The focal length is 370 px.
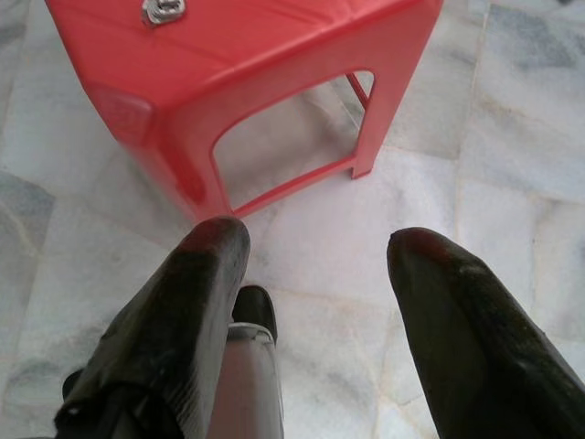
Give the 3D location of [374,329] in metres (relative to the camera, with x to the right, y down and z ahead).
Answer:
(0.140, 0.197, 0.613)

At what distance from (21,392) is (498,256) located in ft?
2.749

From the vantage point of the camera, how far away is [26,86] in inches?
26.04

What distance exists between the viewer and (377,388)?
60.1cm

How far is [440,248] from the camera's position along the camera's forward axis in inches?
3.15

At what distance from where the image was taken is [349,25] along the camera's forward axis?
25.6 centimetres

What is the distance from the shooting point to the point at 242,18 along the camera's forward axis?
0.237 m

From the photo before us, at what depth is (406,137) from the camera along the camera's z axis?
0.658 meters

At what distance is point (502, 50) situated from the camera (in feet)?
2.256

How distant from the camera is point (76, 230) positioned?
629 mm

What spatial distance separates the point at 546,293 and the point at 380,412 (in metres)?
0.357

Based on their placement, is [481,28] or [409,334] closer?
[409,334]

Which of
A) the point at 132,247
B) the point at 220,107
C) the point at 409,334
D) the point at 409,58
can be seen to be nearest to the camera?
the point at 409,334

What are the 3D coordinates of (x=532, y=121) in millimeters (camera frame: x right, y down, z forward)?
(447, -168, 672)

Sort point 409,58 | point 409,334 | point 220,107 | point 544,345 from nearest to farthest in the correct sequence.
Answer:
1. point 544,345
2. point 409,334
3. point 220,107
4. point 409,58

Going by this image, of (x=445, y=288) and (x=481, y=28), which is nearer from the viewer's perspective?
(x=445, y=288)

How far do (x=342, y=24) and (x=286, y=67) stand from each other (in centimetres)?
4.8

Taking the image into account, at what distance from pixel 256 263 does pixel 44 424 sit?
0.428 meters

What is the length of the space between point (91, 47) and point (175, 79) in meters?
0.054

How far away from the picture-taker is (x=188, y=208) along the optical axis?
43.9 cm

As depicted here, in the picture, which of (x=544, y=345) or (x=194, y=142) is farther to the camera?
(x=194, y=142)

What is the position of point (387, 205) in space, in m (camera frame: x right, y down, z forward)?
(0.168, -0.013, 0.643)

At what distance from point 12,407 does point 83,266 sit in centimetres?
24.6
